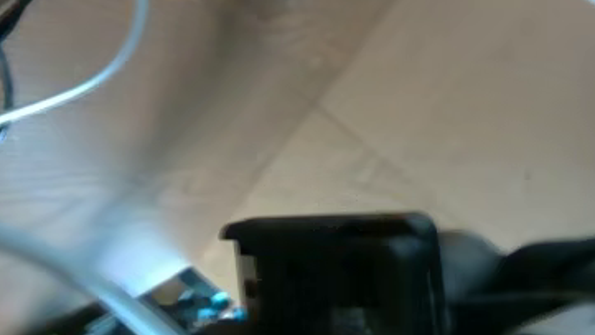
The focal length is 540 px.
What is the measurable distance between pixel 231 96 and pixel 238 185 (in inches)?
14.09

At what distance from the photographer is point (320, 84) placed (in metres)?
0.910

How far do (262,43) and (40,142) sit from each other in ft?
0.884

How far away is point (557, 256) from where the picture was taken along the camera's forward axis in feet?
0.621

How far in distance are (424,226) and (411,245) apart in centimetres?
1.1

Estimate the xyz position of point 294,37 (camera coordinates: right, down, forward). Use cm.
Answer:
(-0.5, -14.7, 59.9)

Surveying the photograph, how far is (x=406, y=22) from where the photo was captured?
0.952m

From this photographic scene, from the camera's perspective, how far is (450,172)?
3.148 ft

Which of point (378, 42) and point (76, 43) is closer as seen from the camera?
point (76, 43)

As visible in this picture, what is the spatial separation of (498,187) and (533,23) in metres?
0.280

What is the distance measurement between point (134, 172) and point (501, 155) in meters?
0.684

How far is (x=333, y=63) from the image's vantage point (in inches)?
34.78

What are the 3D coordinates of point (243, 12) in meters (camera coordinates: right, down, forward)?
(-0.045, -0.127, 0.433)

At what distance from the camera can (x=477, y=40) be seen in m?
0.931

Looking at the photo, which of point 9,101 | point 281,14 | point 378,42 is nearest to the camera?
point 9,101

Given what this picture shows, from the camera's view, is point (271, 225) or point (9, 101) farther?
point (9, 101)

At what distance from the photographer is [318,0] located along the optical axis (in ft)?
1.922

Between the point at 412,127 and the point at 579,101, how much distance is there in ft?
0.881

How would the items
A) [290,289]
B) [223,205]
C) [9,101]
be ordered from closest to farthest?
1. [290,289]
2. [9,101]
3. [223,205]

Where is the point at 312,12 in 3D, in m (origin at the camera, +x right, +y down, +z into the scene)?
(0.016, -0.172, 0.591)

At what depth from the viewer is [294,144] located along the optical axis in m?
1.008

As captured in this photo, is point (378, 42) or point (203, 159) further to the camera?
point (378, 42)

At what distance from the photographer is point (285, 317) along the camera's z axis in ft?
0.473
